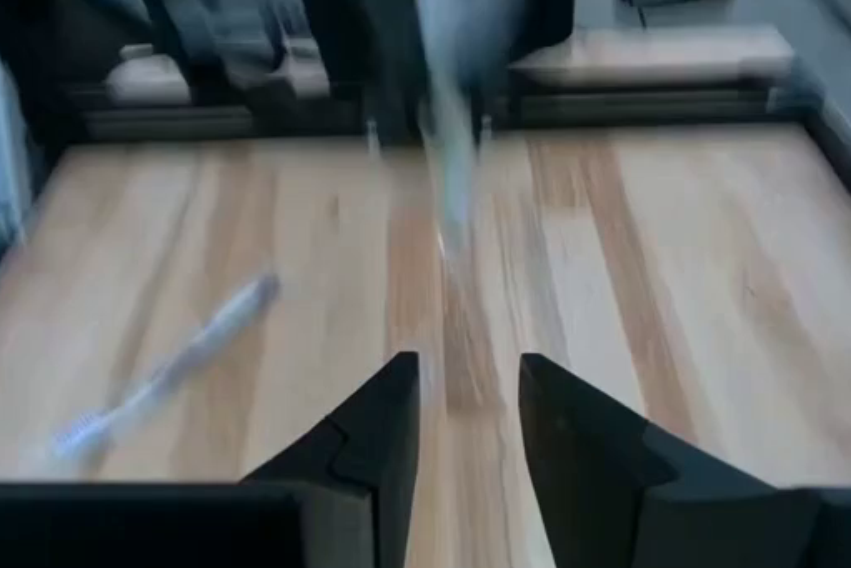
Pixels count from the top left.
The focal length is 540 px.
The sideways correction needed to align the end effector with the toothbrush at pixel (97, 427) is 220 mm to the left.
